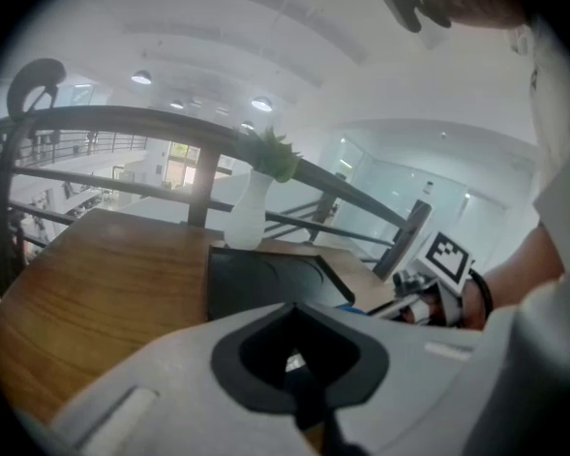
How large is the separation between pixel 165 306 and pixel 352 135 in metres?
4.225

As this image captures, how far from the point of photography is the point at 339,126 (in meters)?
2.444

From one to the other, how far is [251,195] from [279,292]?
0.221 meters

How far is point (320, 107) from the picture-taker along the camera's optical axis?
9.541ft

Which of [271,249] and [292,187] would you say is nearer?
[271,249]

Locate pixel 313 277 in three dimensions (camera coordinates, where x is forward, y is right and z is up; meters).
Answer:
(0.273, 0.055, -0.097)

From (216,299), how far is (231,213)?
22.5 centimetres

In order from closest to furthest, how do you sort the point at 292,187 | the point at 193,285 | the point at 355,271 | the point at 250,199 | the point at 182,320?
the point at 182,320 → the point at 193,285 → the point at 250,199 → the point at 355,271 → the point at 292,187

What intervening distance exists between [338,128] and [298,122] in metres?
1.867

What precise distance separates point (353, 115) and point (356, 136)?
1.337m

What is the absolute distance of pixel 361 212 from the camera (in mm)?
3827

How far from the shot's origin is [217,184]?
5.539 feet

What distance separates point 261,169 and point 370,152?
4430 mm

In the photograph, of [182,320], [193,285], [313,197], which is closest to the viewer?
[182,320]

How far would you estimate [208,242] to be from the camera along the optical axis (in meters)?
0.347

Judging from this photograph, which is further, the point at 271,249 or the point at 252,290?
the point at 271,249

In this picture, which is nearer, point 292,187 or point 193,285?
point 193,285

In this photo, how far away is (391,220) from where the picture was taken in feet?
2.870

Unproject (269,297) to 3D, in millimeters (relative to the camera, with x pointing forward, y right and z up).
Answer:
(191, -22, -97)

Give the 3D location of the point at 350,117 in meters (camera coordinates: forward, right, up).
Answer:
(2.059, 1.121, 1.926)

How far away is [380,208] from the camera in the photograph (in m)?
0.762

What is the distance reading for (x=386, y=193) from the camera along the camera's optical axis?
3.212 meters

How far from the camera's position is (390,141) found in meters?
3.035
